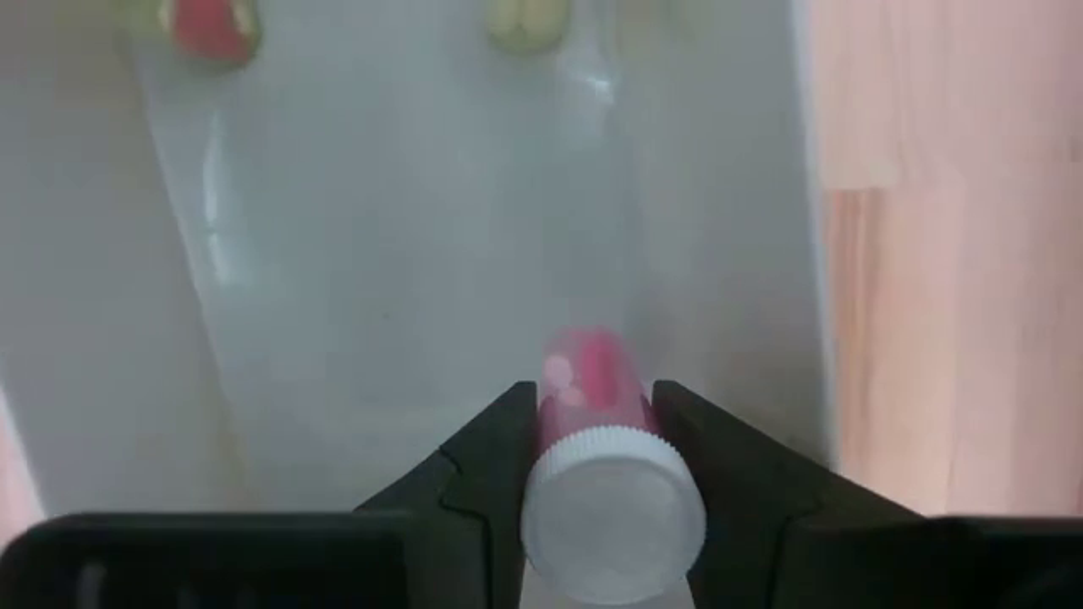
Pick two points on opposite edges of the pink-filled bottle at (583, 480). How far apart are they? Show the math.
Physical size ≈ 2.1 cm
Edge pixels: (523, 514), (663, 438)
Apparent size = sqrt((663 - 523)^2 + (514 - 438)^2) = 159 px
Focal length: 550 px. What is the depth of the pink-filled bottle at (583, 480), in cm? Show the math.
Depth = focal length * physical size / apparent size = 550 * 2.1 / 159 = 7.3 cm
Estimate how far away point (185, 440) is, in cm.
13.0
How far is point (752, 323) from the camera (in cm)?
14.4
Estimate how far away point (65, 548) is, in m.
0.036
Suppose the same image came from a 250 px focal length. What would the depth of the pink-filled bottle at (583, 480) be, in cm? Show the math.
Depth = focal length * physical size / apparent size = 250 * 2.1 / 159 = 3.3 cm
